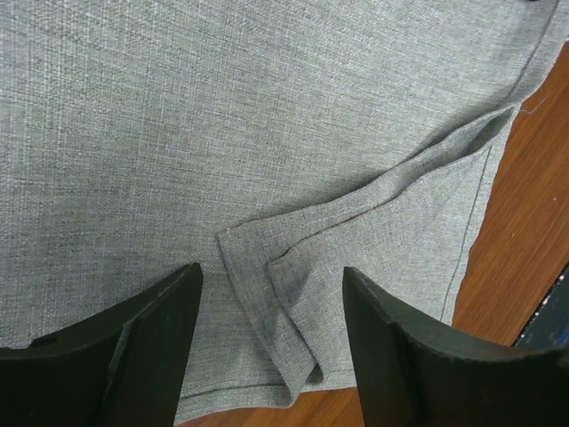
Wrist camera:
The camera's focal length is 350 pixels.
Could you check which is nearer to the camera, the surface at 268,245 or the surface at 69,192? Reply in plain English.
=> The surface at 69,192 is closer to the camera.
Could you check which is nearer to the camera, the surface at 201,308 or the surface at 96,389? Reply in plain English.
=> The surface at 96,389 is closer to the camera.
Could you check which is nearer to the camera, the surface at 90,143 or the surface at 294,165? Reply in plain English.
=> The surface at 90,143 is closer to the camera.
